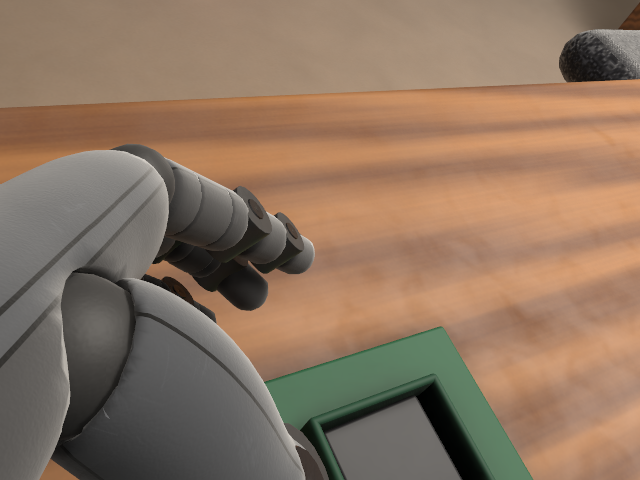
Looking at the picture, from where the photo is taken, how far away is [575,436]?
0.299 metres

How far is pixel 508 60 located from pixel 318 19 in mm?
830

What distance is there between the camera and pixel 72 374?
0.256ft

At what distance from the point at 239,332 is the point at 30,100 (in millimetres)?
1394

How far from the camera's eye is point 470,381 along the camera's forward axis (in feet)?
0.926

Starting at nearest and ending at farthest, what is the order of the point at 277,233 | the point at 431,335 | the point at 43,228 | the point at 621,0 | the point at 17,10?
the point at 43,228 → the point at 277,233 → the point at 431,335 → the point at 17,10 → the point at 621,0

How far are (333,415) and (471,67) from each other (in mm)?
2222

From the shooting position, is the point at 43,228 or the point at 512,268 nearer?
the point at 43,228

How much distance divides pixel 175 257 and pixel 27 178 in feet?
0.312

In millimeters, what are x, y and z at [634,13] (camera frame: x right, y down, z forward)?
(1357, -977, 2513)

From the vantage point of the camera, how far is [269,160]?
0.347 meters

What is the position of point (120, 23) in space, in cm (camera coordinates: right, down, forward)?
(-58.8, -63.8, 171.8)

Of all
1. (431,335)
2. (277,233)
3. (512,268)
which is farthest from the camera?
(512,268)

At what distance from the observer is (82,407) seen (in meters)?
0.080

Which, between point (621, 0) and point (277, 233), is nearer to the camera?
point (277, 233)

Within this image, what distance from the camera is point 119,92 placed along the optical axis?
5.074ft

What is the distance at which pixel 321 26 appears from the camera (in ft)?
6.788

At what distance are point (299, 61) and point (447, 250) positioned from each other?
5.451ft

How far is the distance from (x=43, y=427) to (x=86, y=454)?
0.015 metres

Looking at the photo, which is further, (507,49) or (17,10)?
(507,49)

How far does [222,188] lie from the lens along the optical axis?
16.1 centimetres

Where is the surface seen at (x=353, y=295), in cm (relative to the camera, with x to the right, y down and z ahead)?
(1.8, 2.9, 30.7)

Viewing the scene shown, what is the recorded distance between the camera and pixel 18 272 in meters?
0.075
